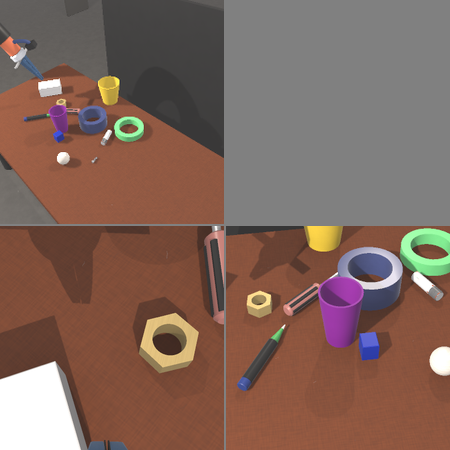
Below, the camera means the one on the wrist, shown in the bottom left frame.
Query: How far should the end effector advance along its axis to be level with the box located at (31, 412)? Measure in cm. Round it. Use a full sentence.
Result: The fingertips would draw level with the box located at (31, 412) after a forward move of 6 cm.
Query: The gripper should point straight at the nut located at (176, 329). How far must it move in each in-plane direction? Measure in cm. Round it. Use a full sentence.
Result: Lining up the fingers on the nut located at (176, 329) means moving them 6 cm to the right and 4 cm up.
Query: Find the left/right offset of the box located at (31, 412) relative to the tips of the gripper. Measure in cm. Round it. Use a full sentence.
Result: I need to move sideways to line up with the box located at (31, 412), and the move is 4 cm to the left.
